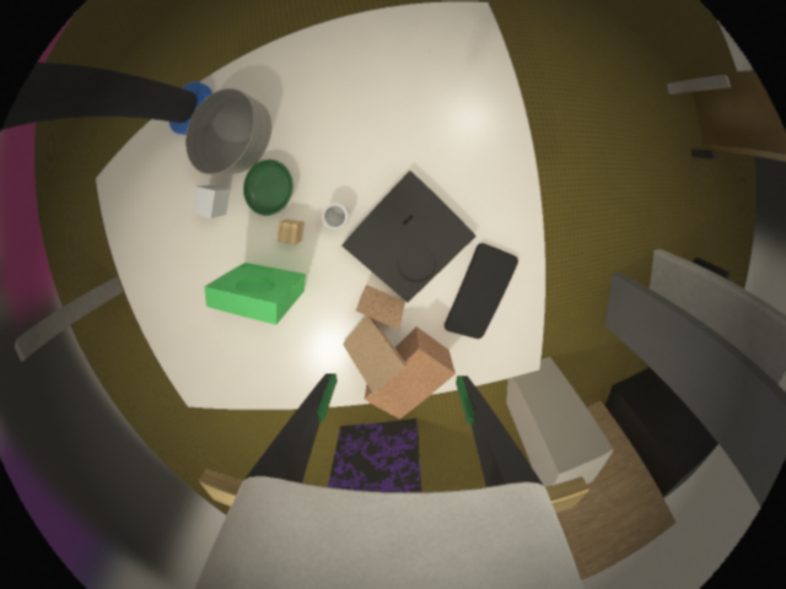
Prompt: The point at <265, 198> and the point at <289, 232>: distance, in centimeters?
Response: 6.9

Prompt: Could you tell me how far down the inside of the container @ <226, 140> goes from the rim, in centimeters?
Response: 4.8

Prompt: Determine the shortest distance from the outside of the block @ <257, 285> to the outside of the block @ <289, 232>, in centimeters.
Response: 4.8

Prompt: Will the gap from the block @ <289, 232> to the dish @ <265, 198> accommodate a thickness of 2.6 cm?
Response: No.

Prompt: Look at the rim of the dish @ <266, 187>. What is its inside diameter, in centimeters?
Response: 7.4

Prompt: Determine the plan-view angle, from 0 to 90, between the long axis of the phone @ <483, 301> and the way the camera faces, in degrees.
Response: 14

